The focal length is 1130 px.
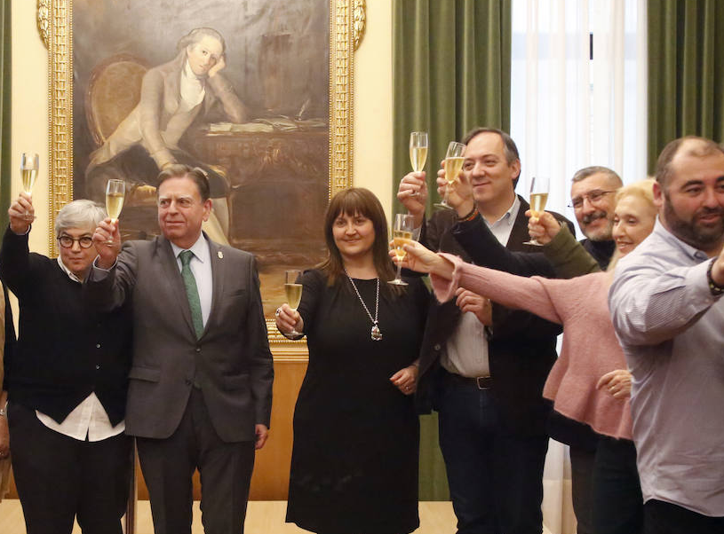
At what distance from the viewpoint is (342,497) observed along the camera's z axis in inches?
146

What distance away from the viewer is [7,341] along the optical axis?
3.91 m

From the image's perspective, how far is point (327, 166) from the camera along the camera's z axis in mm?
6726

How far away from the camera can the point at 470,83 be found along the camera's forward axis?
22.1 ft

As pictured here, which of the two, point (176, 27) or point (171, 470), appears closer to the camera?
point (171, 470)

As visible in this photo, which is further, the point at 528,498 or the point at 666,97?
the point at 666,97

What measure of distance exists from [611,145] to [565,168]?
306 millimetres

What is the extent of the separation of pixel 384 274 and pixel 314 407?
0.51 meters

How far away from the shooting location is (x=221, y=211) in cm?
668

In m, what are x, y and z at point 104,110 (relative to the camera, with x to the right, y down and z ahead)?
(-1.51, -0.92, 6.66)

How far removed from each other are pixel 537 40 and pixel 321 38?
1281 mm

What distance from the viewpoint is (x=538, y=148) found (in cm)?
680

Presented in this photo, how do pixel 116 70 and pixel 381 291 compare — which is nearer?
pixel 381 291

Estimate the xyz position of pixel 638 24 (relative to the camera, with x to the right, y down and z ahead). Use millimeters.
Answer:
(1635, -1436, 6856)

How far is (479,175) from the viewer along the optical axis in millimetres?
3647

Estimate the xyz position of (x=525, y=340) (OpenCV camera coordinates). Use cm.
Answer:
(52, 24, 364)

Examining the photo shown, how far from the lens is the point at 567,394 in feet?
10.8

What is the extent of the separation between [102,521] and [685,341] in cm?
210

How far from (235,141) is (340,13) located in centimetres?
97

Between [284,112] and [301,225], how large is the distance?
26.5 inches

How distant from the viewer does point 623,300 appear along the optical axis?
266 centimetres
